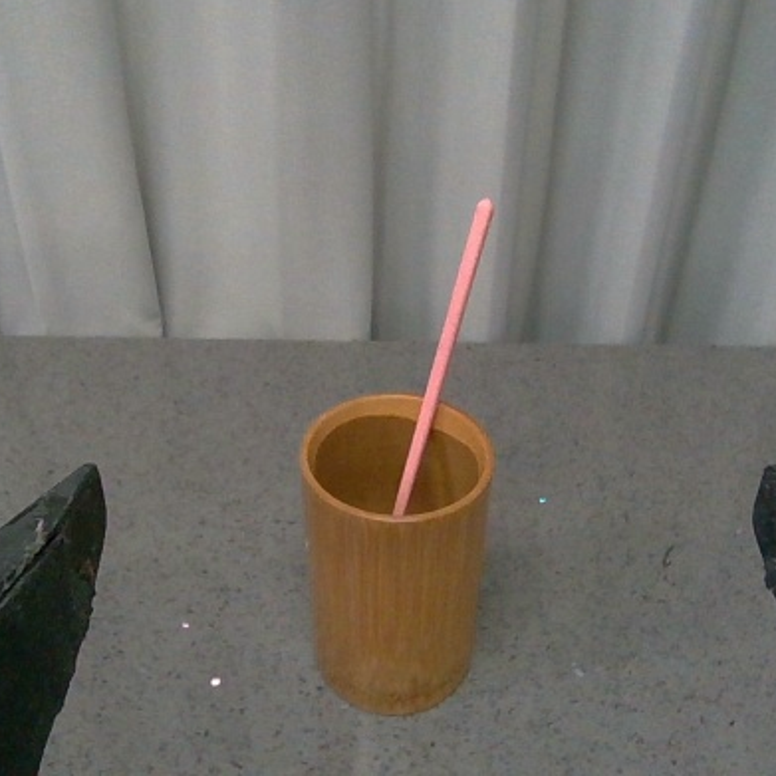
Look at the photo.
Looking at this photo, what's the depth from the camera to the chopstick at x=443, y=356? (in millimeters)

I'd say 356 millimeters.

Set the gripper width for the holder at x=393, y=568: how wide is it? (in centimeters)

I'd put it at 7.4 centimeters.

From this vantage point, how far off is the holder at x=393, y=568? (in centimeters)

31.9 centimeters from the camera.

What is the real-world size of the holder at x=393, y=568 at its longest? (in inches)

It measures roughly 5.8 inches.

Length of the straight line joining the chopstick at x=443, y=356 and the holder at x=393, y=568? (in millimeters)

Around 95 millimeters, point to point.

